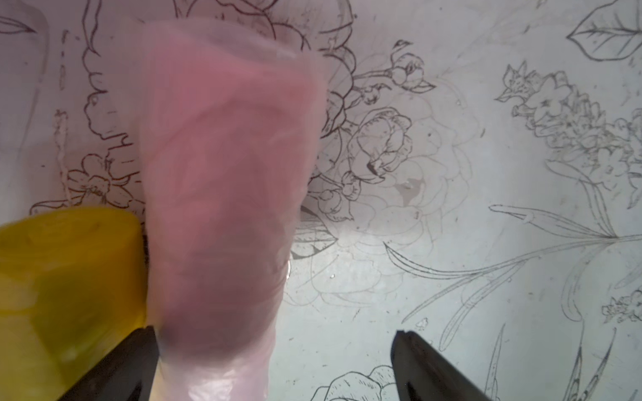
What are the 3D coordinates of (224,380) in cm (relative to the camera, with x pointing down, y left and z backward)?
(5.8, 3.4, -9.6)

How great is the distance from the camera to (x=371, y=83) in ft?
0.399

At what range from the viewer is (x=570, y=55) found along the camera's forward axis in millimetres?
141

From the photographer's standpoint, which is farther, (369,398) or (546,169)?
(369,398)

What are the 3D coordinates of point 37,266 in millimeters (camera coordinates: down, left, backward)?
(18, 81, -70)

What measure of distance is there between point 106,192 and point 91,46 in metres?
0.053

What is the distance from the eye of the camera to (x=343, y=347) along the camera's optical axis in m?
0.163

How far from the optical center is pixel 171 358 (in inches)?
3.55

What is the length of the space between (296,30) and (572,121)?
0.138 m

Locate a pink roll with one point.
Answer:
[227,183]

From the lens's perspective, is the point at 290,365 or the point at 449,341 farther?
the point at 449,341

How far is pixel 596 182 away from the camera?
16.8 cm

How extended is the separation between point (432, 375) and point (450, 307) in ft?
0.330

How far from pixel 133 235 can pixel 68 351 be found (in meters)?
0.037

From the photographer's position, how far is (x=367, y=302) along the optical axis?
157 millimetres

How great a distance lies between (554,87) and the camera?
0.144 m

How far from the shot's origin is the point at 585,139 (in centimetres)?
15.8

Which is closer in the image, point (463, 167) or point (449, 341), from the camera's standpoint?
point (463, 167)

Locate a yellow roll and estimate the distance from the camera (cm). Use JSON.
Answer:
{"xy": [53, 271], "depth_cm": 7.1}
